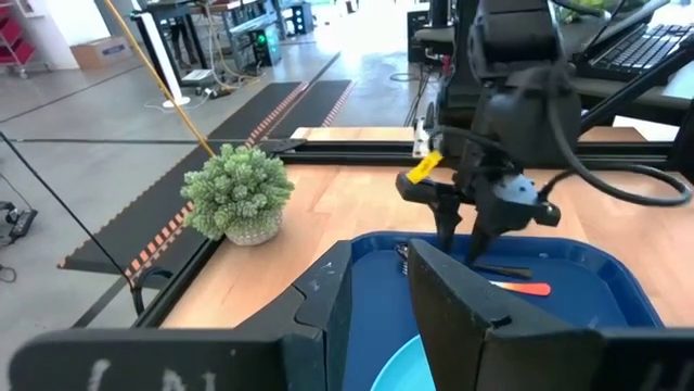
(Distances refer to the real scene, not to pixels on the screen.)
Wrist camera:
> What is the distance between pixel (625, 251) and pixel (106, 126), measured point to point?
Looks like 410.5cm.
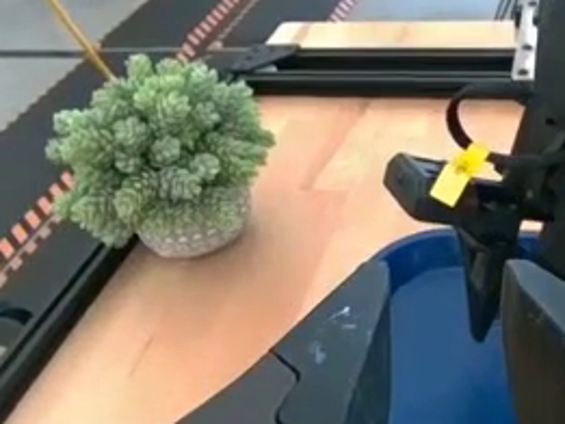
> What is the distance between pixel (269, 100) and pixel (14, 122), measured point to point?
Looks like 211.8cm.
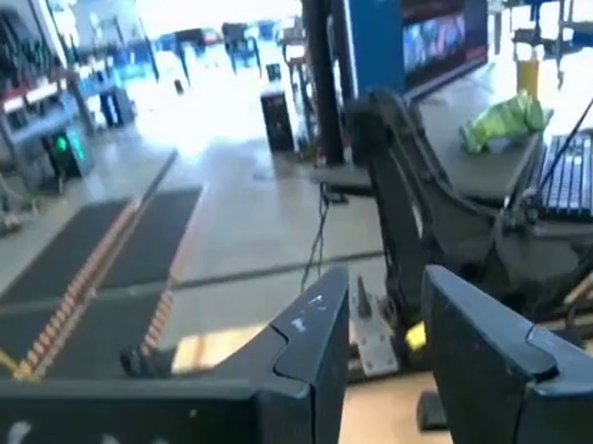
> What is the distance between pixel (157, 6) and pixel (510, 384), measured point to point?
Looks like 547.8cm.
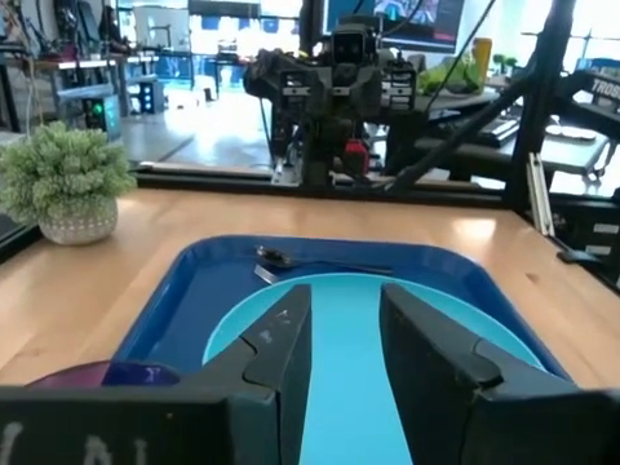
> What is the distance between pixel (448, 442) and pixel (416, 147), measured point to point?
Looks like 95.2cm.
